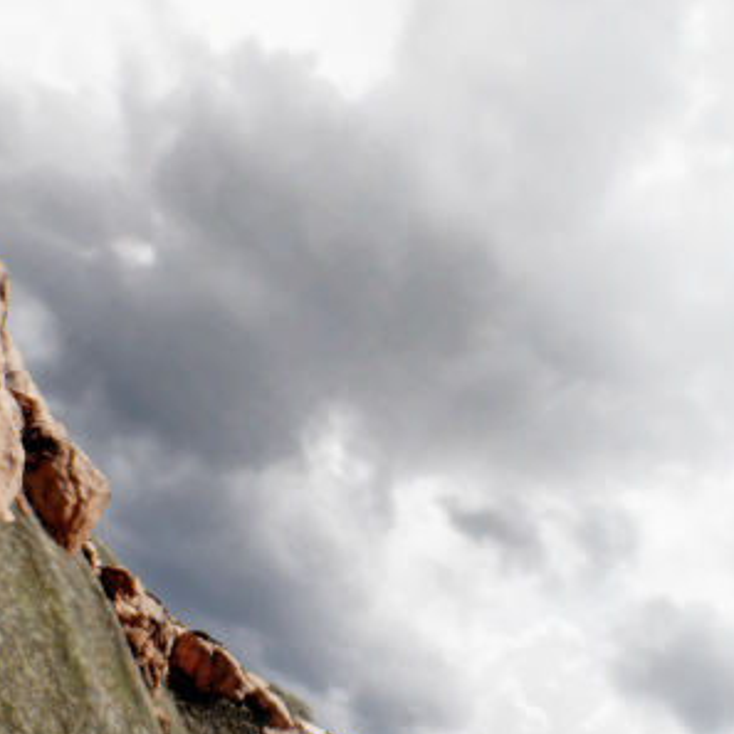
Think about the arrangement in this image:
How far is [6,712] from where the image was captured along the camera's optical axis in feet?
117

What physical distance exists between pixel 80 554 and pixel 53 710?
22223 mm

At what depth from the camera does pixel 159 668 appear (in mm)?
59744

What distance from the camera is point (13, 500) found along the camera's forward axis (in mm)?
51631

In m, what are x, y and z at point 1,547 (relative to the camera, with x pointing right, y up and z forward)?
(-20.82, -10.54, 45.55)

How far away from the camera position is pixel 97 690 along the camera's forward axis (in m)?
46.3

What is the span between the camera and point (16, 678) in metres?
38.3

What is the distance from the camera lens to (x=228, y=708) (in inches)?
2936

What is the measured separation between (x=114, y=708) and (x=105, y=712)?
259 cm

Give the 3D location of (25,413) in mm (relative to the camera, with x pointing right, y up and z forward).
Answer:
(-24144, -3676, 57426)

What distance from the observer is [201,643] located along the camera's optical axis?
7751 centimetres

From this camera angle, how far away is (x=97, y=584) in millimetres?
59288

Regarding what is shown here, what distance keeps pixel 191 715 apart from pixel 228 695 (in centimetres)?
633

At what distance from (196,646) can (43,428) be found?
3080 centimetres

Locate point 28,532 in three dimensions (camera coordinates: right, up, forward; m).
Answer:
(-21.73, -10.94, 51.37)

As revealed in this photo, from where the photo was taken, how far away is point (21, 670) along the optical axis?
1541 inches
